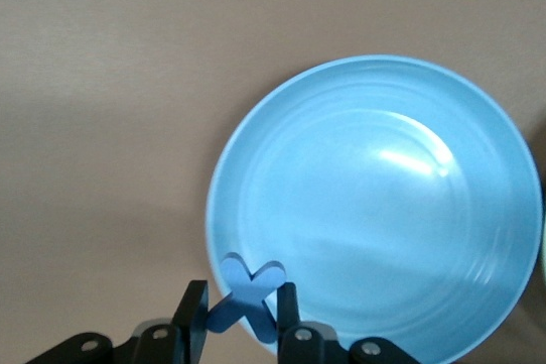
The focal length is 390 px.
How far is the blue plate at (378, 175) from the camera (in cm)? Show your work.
Physical span ~ 19.1 cm
Edge pixels: (232, 137), (531, 266)
Apparent span = sqrt((531 - 232)**2 + (266 - 137)**2) = 326 px
Depth = focal length * physical span / apparent span = 390 * 19.1 / 326 = 22.8 cm
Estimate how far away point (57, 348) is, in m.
0.108
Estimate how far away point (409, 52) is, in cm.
24.5
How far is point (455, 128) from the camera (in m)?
0.237
